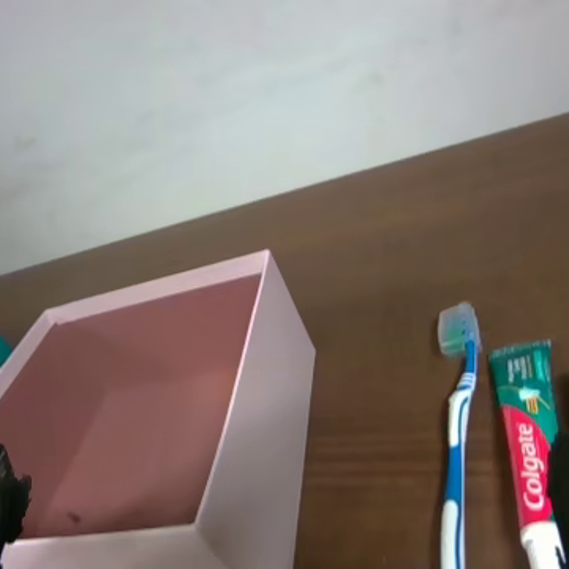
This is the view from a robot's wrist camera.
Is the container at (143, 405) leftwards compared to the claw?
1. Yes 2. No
1. Yes
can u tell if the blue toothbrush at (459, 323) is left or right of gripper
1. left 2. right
2. right
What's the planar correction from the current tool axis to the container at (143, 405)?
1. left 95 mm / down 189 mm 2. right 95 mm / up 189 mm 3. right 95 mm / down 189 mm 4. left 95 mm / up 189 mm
1. left 95 mm / down 189 mm
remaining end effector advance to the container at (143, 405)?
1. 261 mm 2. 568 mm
1. 261 mm
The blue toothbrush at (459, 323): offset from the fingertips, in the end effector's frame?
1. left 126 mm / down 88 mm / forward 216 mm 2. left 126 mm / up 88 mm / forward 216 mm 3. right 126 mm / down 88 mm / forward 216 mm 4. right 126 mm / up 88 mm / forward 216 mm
3. right 126 mm / down 88 mm / forward 216 mm
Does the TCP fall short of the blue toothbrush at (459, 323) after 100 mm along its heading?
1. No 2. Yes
2. Yes
